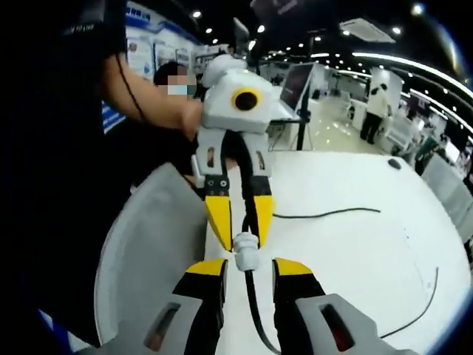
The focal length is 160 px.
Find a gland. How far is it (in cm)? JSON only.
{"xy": [244, 255], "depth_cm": 10.9}
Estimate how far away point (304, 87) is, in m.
0.456
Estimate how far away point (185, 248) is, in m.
0.311
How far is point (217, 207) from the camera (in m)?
0.148
